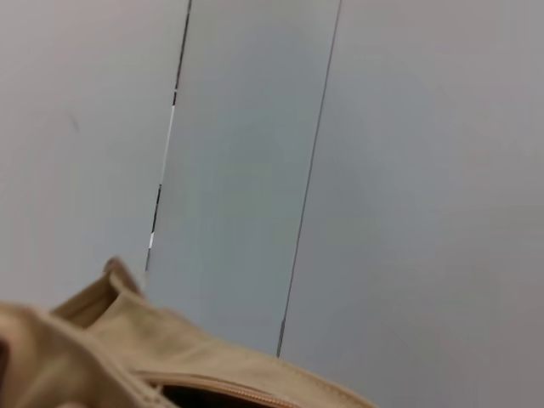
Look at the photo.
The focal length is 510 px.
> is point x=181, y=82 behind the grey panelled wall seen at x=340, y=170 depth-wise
Yes.
